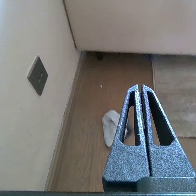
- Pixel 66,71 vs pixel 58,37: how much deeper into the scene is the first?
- Around 0.115 m
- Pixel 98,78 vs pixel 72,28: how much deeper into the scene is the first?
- Around 0.177 m
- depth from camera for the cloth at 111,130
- Around 0.767 m
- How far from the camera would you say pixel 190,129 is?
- Around 0.760 m
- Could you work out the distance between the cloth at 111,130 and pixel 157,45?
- Around 0.457 m
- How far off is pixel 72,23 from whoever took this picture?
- Around 0.801 m
